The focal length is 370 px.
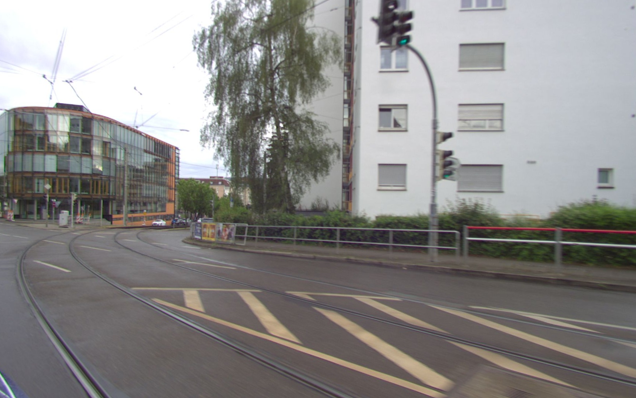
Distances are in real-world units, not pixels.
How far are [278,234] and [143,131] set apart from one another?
71221mm

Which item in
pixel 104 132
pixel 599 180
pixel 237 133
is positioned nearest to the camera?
pixel 599 180

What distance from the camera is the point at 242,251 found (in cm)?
1427

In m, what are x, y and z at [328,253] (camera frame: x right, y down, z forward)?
(0.36, 1.76, 12.37)

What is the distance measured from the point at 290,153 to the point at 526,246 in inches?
487

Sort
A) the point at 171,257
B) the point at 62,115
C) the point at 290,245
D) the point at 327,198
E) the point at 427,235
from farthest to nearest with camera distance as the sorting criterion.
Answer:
the point at 62,115
the point at 327,198
the point at 290,245
the point at 427,235
the point at 171,257

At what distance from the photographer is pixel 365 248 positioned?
13.2 meters

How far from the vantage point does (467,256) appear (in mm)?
11190

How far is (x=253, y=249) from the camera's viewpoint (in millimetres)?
14502

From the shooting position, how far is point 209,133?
21601mm

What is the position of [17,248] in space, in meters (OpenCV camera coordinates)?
(-11.14, 1.77, 13.12)

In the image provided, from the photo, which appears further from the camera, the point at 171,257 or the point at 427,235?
the point at 427,235

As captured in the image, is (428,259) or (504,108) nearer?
(428,259)

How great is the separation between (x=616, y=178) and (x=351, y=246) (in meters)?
12.8

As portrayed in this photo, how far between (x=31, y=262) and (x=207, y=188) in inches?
1669

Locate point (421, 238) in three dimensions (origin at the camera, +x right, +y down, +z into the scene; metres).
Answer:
(3.68, 1.35, 13.36)

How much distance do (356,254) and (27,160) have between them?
62.9 meters

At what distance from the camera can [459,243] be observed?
1259cm

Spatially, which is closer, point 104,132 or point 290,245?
point 290,245

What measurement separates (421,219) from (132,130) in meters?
70.4

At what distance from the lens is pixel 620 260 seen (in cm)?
985

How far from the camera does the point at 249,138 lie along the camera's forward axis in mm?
20119

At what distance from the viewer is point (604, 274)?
8.37 meters
